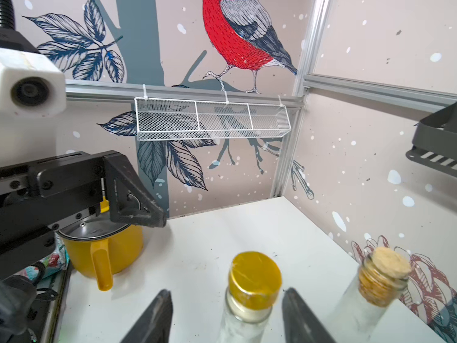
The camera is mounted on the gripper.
the small bottle at (378, 284) horizontal side vs hand	right
the small bottle at (378, 284) distance from lens (millimetres)	147
